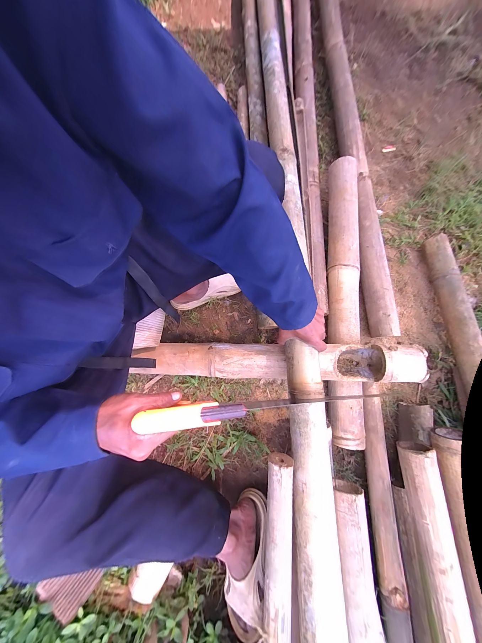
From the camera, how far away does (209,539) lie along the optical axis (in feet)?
1.443

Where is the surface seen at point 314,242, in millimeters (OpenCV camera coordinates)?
(228, -246, 633)

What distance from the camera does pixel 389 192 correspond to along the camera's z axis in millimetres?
731

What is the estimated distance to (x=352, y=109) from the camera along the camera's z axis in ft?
2.326

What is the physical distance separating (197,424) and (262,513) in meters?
0.436

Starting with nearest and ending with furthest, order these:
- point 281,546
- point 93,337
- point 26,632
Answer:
point 93,337 < point 281,546 < point 26,632

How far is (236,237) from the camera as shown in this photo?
0.280m

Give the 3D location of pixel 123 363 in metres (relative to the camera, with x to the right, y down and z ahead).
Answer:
(-0.242, 0.088, 0.418)

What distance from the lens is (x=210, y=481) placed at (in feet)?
1.925

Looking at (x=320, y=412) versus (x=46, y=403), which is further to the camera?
(x=320, y=412)

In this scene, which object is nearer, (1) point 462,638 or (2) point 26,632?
(1) point 462,638

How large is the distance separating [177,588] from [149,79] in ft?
3.003

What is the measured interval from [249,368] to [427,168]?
91.4cm

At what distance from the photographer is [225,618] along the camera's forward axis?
0.490 metres

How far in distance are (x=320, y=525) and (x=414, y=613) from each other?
37.1 centimetres

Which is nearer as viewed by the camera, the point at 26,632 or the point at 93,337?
the point at 93,337

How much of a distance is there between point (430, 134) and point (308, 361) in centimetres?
97.8

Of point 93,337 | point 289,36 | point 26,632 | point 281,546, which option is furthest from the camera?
point 289,36

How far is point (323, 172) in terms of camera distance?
0.758m

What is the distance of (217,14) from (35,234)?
5.128 feet

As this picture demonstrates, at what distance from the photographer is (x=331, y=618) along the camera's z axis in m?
0.323

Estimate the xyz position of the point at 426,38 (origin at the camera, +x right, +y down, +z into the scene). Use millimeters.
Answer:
(741, -1127, 809)

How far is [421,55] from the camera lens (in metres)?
0.802
